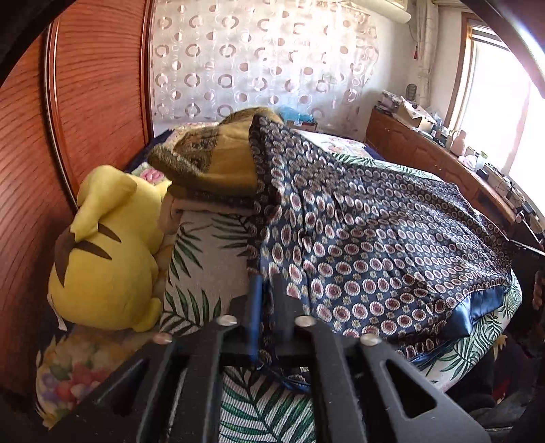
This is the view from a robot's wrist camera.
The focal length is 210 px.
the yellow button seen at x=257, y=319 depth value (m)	Not found
can see the leaf-print bedsheet	True
farther from viewpoint the surface at x=396, y=101 vs the surface at x=146, y=278	surface at x=396, y=101
